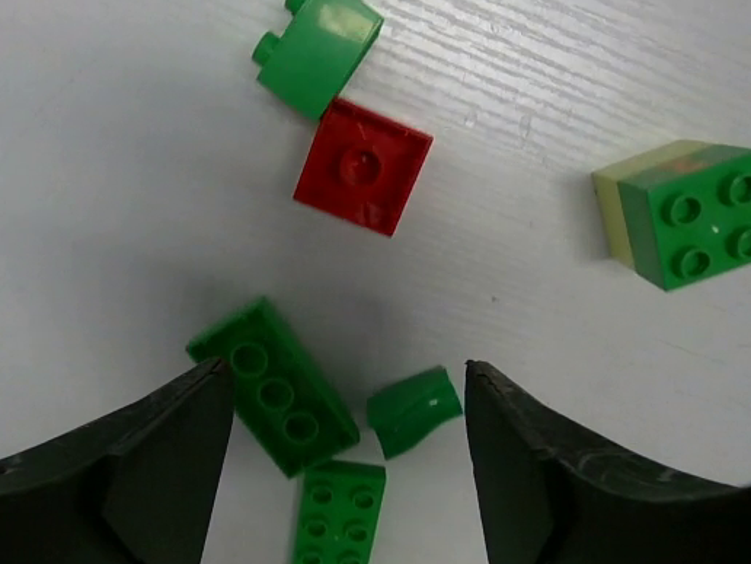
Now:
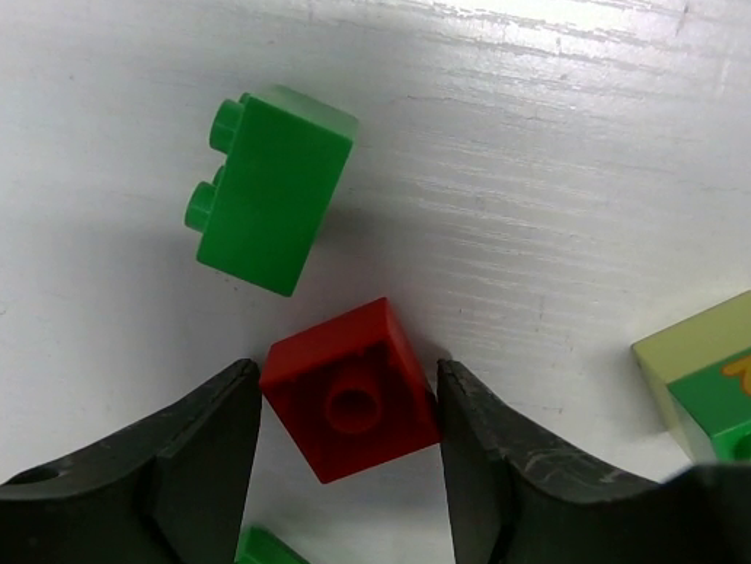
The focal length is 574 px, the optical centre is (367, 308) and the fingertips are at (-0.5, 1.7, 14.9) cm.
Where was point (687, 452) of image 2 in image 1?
[631, 267]
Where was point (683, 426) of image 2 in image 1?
[629, 236]
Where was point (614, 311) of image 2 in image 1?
[582, 143]
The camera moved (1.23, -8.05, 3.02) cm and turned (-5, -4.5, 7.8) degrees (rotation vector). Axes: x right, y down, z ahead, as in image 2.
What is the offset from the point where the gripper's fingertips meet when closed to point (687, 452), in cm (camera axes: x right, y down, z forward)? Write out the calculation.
Match in image 1: (631, 267)
Lens distortion: small
Without the rotation = (631, 267) rotated by (5, 4.5, -7.8) degrees = (680, 173)
Disparity in y = 173 - 452 = -279 px
Pixels from centre = 173 - 308 = -135 px
Depth = (focal length * move down - pixels from centre * move ahead) / disparity = (574 * (-8.05) - (-135) * 3.02) / (-279) = (-4620.7 - (-407.7)) / (-279) = -4213 / (-279) = 15.1 cm
Right of the camera = (x - centre x) * depth / focal length = (687 - 367) * 15.1 / 574 = 8.4 cm
Down from the camera = (y - centre y) * depth / focal length = (452 - 308) * 15.1 / 574 = 3.8 cm
Offset = (right, down, depth) - fingertips = (8.4, 3.8, 15.1) - (-0.5, 1.7, 14.9) = (8.9, 2.1, 0.2) cm
Between the fingers? no
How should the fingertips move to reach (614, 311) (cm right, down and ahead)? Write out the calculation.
Match in image 1: (582, 143)
Lens distortion: small
Without the rotation = (582, 143) rotated by (5, 4.5, -7.8) degrees = (613, 48)
Disparity in y = 48 - 311 = -263 px
Pixels from centre = 48 - 308 = -260 px
Depth = (focal length * move down - pixels from centre * move ahead) / disparity = (574 * (-8.05) - (-260) * 3.02) / (-263) = (-4620.7 - (-785.2)) / (-263) = -3835.5 / (-263) = 14.6 cm
Right of the camera = (x - centre x) * depth / focal length = (614 - 367) * 14.6 / 574 = 6.3 cm
Down from the camera = (y - centre y) * depth / focal length = (311 - 308) * 14.6 / 574 = 0.1 cm
Offset = (right, down, depth) - fingertips = (6.3, 0.1, 14.6) - (-0.5, 1.7, 14.9) = (6.8, -1.6, -0.3) cm
Between the fingers? no
